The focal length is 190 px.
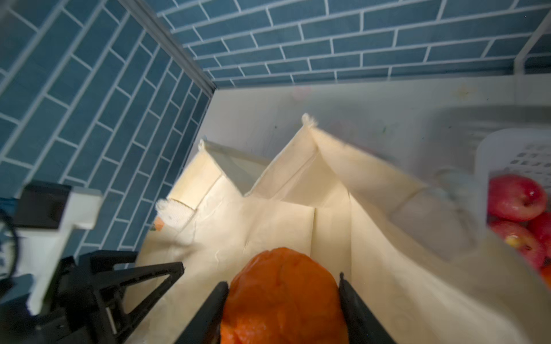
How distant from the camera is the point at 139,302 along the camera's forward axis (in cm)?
19.5

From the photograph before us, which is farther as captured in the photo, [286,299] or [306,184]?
[306,184]

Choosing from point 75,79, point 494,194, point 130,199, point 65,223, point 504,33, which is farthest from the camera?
point 130,199

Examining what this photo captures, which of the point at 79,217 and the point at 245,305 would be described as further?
the point at 79,217

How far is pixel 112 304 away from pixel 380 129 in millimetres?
482

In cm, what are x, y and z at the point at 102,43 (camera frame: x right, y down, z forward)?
(-39.9, -28.6, 43.9)

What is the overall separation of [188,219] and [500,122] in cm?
52.4

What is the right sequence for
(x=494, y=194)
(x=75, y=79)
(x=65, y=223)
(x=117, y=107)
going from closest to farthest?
(x=65, y=223)
(x=494, y=194)
(x=75, y=79)
(x=117, y=107)

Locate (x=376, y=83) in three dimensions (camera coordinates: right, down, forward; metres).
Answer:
(0.228, -0.208, 0.454)

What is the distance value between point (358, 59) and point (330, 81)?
91 millimetres

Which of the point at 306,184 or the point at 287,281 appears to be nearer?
the point at 287,281

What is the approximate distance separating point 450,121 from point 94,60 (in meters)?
0.750

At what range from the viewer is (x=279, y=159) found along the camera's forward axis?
13.9 centimetres

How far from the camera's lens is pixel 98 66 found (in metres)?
0.436

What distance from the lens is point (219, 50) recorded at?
0.554m

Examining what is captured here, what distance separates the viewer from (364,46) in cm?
42.3

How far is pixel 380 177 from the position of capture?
4.82 inches

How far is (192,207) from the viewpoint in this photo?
0.730 ft

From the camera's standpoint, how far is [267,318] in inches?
2.88

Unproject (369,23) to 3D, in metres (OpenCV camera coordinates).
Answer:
(0.176, -0.286, 0.380)

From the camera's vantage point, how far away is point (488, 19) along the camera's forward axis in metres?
0.322

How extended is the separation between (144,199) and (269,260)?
609 mm

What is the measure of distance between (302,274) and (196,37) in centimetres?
64.9
